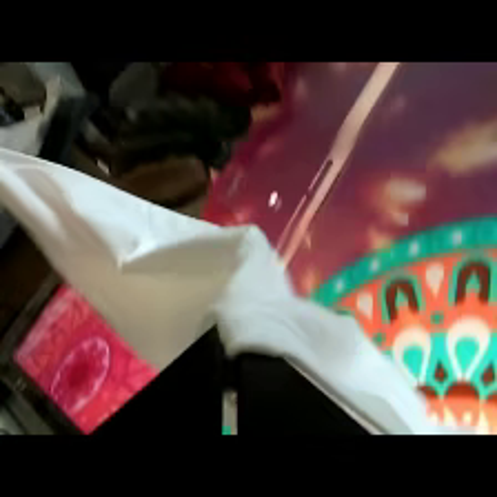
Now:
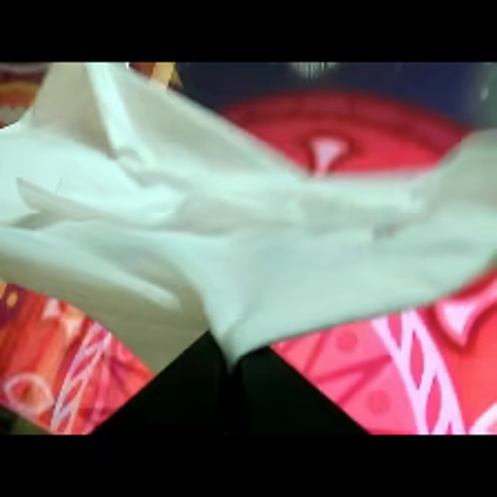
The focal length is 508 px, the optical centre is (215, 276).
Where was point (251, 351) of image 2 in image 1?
on the gripper
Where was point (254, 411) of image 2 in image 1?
on the gripper
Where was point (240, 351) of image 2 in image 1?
moved
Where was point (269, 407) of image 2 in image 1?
on the gripper
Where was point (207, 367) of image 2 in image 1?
on the gripper
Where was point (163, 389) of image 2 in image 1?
on the gripper
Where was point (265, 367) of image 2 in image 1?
on the gripper
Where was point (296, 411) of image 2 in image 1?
on the gripper
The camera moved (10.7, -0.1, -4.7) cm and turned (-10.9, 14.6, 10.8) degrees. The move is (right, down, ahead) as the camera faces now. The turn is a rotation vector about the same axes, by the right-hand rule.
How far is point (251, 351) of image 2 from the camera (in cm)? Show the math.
In image 1: it moves with the camera, so can't triangulate
Depth by eye ≈ 14.0 cm
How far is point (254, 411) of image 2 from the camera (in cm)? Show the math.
In image 1: it moves with the camera, so can't triangulate
Depth by eye ≈ 11.0 cm
